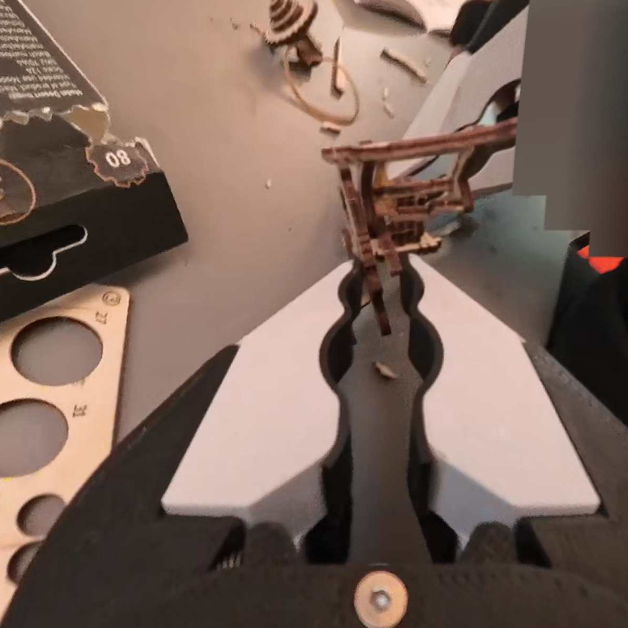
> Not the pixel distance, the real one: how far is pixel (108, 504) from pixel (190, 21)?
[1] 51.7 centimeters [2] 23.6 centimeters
[2] 23.6 centimeters
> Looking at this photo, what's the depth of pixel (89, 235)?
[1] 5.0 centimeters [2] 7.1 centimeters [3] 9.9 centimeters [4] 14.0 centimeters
[4] 14.0 centimeters
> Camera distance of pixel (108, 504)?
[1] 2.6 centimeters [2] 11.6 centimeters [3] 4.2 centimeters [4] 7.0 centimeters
[4] 7.0 centimeters
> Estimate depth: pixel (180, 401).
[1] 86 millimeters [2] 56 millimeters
[1] 86 millimeters
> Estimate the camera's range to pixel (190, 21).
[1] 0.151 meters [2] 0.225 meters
[2] 0.225 meters
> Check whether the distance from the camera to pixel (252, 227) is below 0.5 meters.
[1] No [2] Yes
[2] Yes
